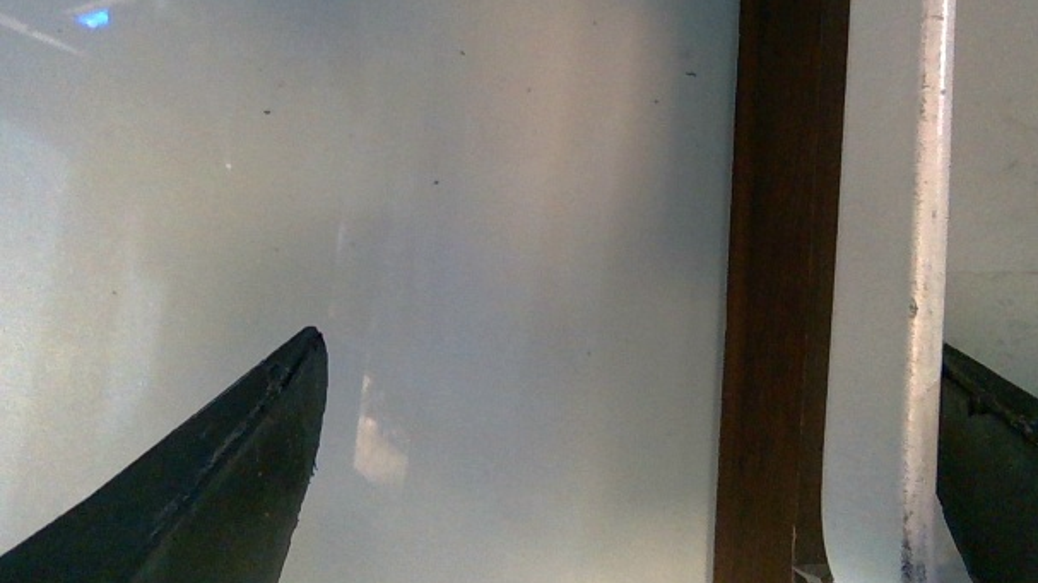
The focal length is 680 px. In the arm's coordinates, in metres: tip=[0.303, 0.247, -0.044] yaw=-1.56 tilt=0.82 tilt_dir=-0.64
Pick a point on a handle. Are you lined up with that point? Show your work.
Handle: pixel (890, 207)
Spot straight below the gripper: (336, 299)
Offset right in the image ≈ 0.020 m
Offset up in the image ≈ 0.020 m
Image right, in the arm's axes = (cos(yaw), sin(yaw)) = (cos(-1.56), sin(-1.56)) = (0.011, -1.000)
Image up, in the arm's axes = (-sin(yaw), cos(yaw)) = (1.000, 0.011)
Move = offset right · image right + offset up · image up = 0.020 · (0.011, -1.000) + 0.020 · (1.000, 0.011) = (0.020, -0.020) m
Target = tip + move = (0.303, 0.247) + (0.020, -0.020) = (0.323, 0.227) m
Length of the move = √(0.020² + (-0.020)²) = 0.028 m
Lined up (within 0.02 m)? 0.028 ≥ 0.02, so no
